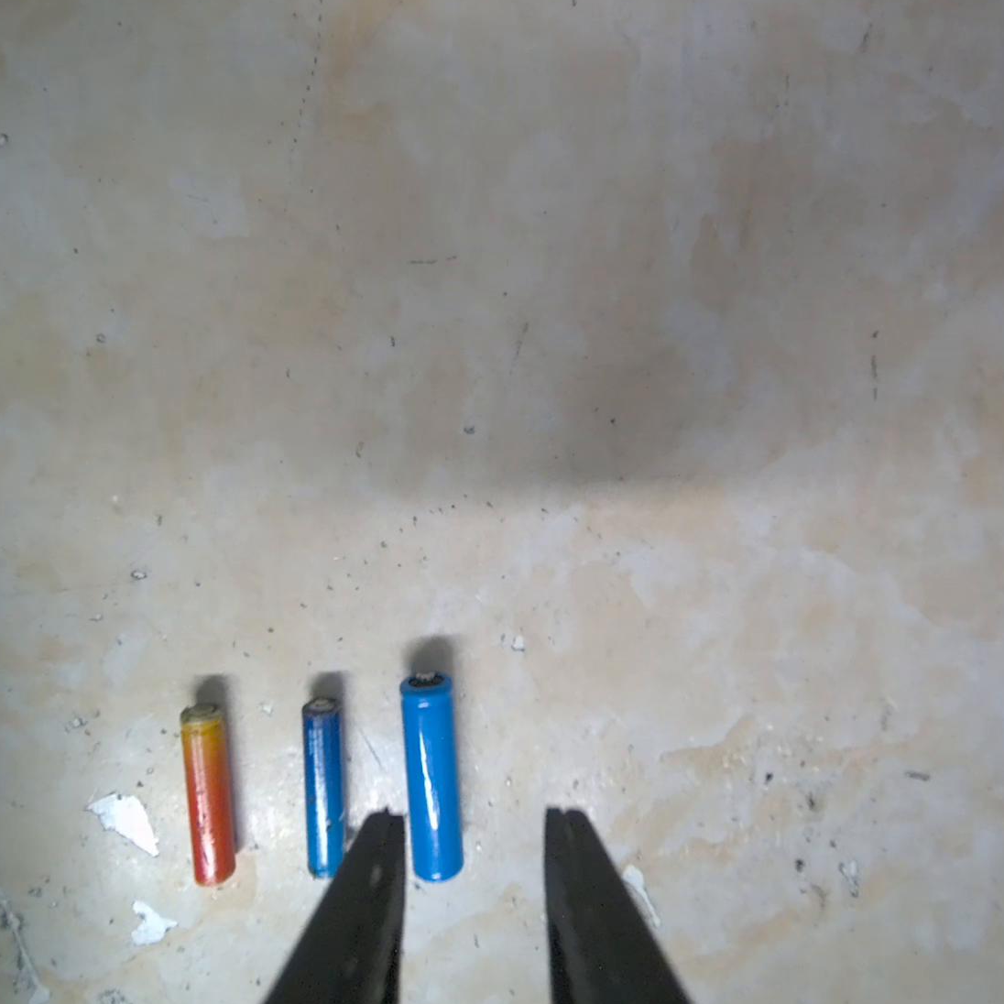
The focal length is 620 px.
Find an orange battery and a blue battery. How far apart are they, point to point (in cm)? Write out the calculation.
Orange battery: at (201, 720), depth ≈ 15.5 cm
Blue battery: at (427, 693), depth ≈ 15.6 cm
Offset across the image ≈ 5.7 cm
Depth offset = 15.6 - 15.5 = 0.1 cm
Straight-line distance = sqrt(offset across the image^2 + depth offset^2) = sqrt(5.7^2 + 0.1^2) = 5.7 cm
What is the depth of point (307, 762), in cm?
15.8
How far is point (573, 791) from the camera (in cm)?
17.4
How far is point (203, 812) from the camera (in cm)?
15.6
